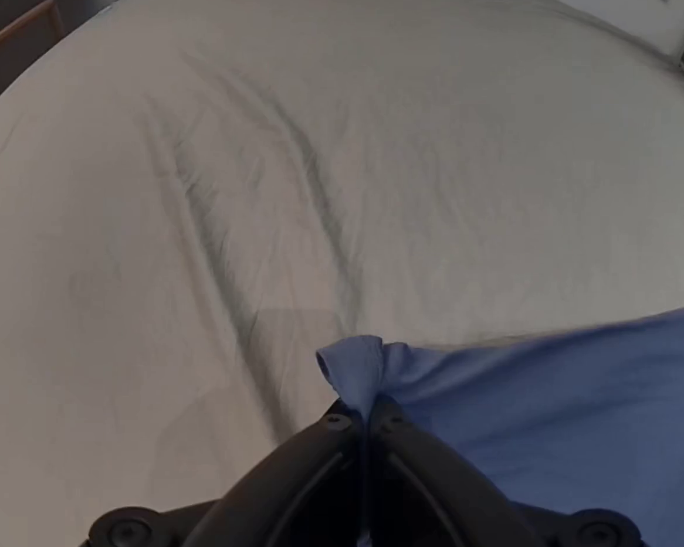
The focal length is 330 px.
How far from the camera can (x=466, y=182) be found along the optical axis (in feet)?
0.779

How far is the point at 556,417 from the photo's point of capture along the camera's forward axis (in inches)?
5.97

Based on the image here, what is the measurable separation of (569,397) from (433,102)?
0.280m

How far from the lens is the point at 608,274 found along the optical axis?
7.90 inches

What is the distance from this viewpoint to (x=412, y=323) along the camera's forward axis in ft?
0.603

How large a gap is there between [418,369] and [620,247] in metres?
0.212

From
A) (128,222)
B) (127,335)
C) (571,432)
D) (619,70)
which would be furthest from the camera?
(619,70)

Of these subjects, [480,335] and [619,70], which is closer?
[480,335]

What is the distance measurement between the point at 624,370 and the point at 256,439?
225 millimetres

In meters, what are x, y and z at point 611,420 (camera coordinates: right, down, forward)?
(0.162, 0.094, 0.146)

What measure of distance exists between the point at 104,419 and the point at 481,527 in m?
0.196

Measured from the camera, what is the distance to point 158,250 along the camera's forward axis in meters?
0.203

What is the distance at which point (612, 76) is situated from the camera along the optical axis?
0.393m

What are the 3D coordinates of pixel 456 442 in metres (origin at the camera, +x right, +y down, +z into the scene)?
(0.056, 0.086, 0.148)

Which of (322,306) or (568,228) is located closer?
(322,306)

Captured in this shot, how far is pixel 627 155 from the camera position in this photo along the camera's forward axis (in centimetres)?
27.6

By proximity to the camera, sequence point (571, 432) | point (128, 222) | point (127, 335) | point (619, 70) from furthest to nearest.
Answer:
point (619, 70) → point (128, 222) → point (127, 335) → point (571, 432)

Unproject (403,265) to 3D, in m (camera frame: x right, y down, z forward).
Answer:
(0.038, -0.005, 0.201)

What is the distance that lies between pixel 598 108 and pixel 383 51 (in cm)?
30.0

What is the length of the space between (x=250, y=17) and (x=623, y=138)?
564 mm

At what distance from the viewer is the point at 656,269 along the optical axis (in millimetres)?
203

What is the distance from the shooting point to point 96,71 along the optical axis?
0.350 m

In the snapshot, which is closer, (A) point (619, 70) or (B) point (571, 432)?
(B) point (571, 432)
